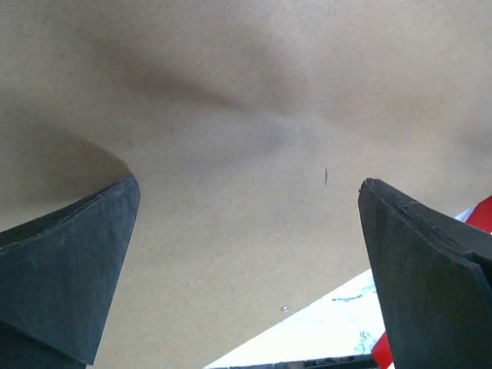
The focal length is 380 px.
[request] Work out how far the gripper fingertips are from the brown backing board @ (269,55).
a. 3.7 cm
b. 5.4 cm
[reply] b.
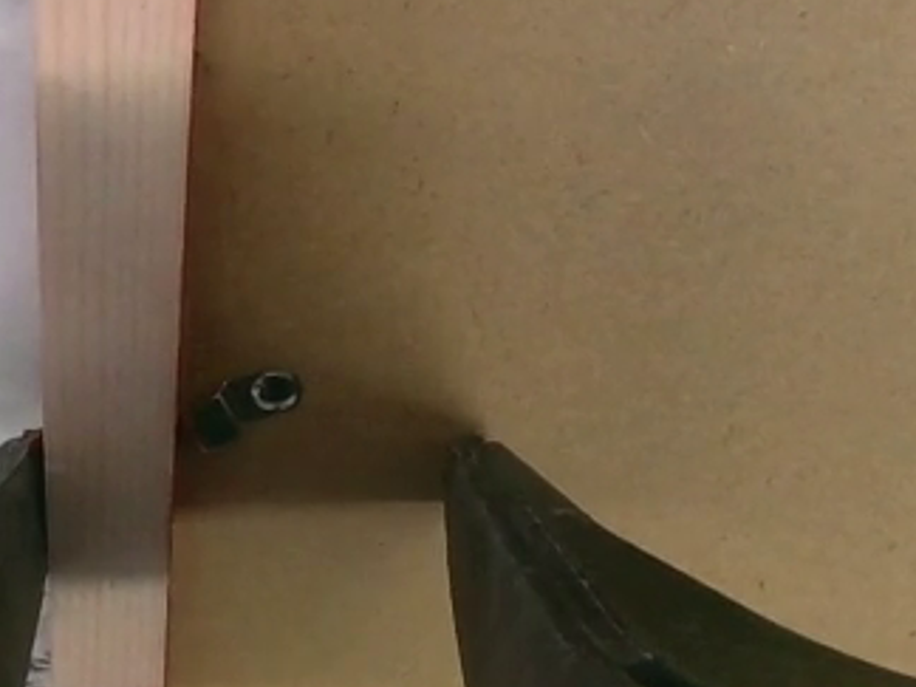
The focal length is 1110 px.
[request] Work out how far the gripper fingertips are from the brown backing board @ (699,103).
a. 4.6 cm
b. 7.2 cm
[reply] b.
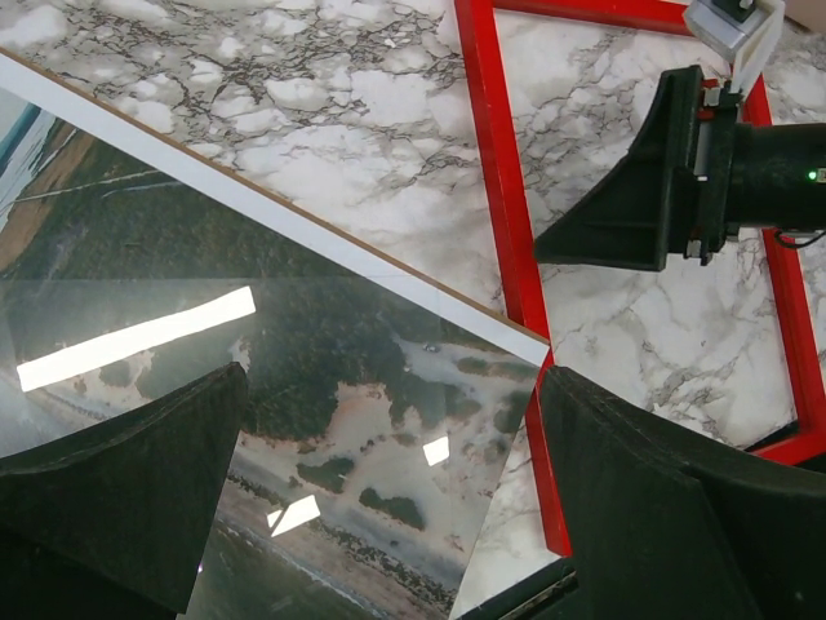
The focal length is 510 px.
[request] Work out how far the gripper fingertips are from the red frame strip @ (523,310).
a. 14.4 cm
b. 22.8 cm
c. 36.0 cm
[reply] b.
